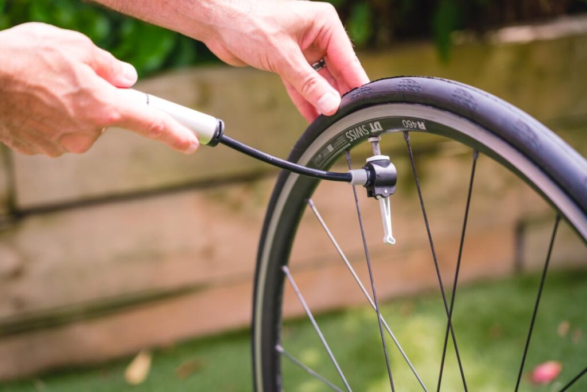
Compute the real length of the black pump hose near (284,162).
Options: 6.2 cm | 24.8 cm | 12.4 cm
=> 12.4 cm
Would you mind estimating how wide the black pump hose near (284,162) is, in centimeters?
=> 0.8 cm
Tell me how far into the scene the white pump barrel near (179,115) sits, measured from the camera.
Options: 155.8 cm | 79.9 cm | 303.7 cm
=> 79.9 cm
